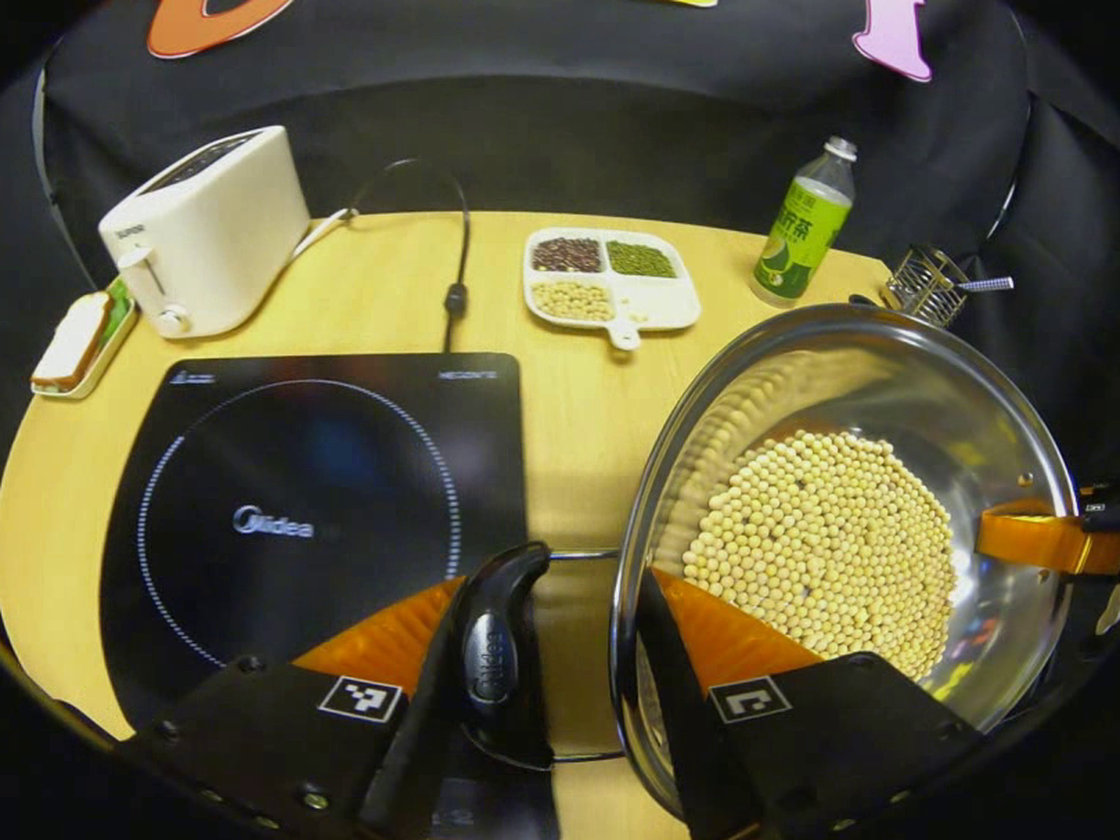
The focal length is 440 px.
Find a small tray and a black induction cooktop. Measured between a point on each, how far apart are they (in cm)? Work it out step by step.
Small tray: pixel (656, 302), depth ≈ 36.7 cm
Black induction cooktop: pixel (324, 468), depth ≈ 20.2 cm
Gap across the image ≈ 24.2 cm
Depth gap = 36.7 - 20.2 = 16.5 cm
Total distance = √(gap across the image² + depth gap²) = √(24.2² + 16.5²) = 29.3 cm
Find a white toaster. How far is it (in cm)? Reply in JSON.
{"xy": [237, 219], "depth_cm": 26.7}
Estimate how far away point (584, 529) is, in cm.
24.7
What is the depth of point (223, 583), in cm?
14.7
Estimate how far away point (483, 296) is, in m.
0.372
